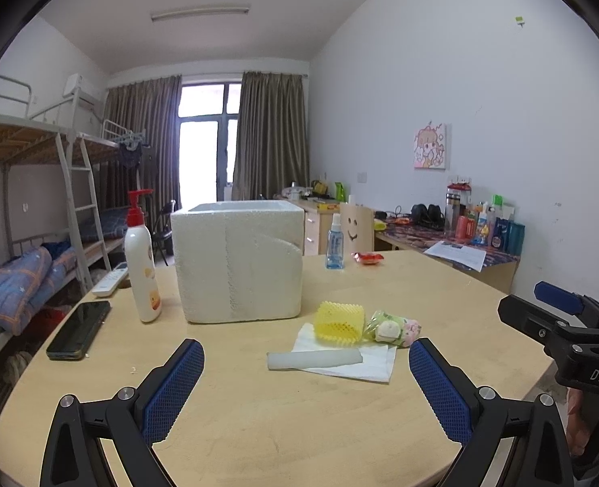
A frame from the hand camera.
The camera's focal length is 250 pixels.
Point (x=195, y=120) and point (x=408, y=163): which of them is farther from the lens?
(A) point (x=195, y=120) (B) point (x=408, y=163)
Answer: A
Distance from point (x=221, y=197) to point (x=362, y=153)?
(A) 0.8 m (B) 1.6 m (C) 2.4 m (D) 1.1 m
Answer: C
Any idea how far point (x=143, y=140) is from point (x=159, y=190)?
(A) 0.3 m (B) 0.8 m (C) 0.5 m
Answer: B
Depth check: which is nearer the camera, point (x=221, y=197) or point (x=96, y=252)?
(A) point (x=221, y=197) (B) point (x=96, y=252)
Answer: B
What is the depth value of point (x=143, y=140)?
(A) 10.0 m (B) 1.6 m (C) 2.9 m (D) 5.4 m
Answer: C
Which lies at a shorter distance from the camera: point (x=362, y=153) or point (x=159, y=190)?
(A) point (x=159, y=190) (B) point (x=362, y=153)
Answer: B
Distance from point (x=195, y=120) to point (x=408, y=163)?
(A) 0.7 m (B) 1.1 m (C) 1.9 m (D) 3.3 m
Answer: D
